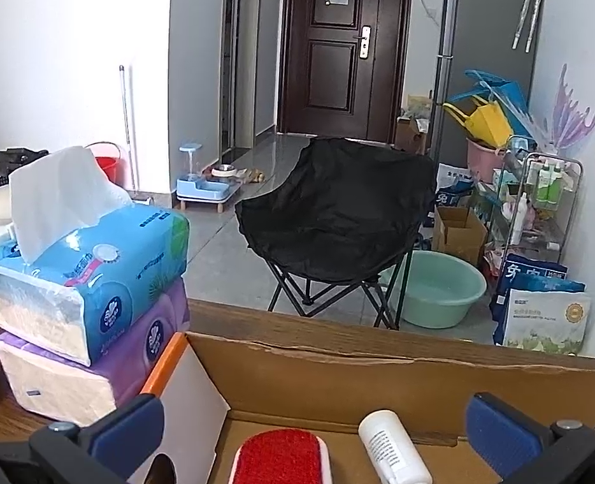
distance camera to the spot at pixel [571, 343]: 54 inches
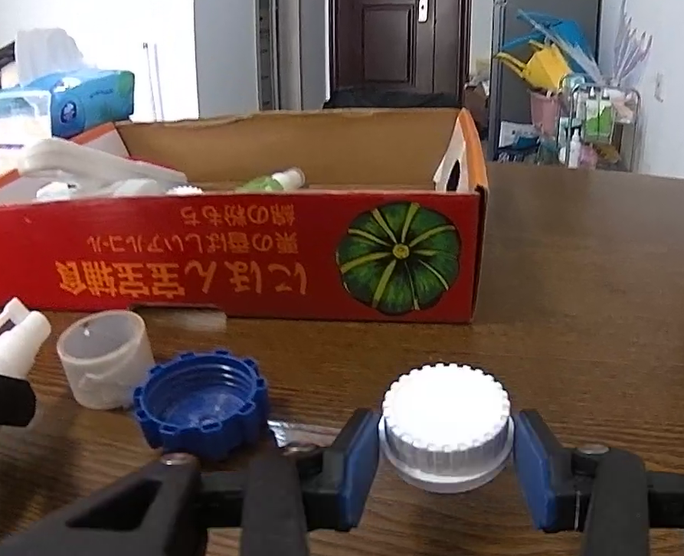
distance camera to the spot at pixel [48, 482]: 8 inches
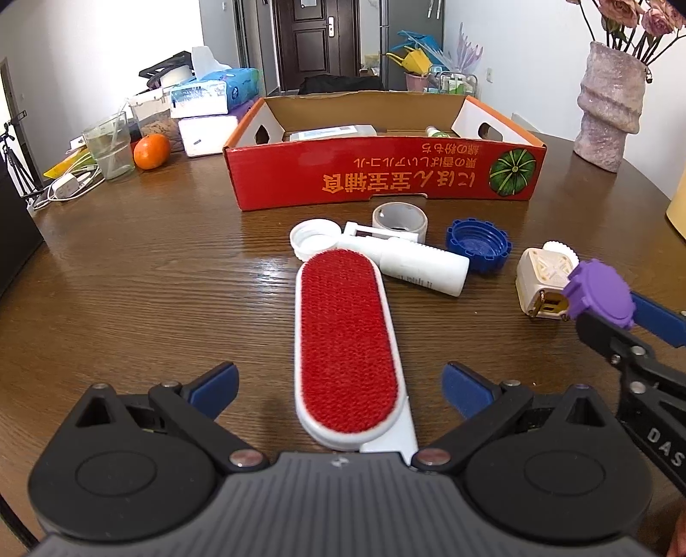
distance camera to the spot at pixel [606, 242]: 10 inches
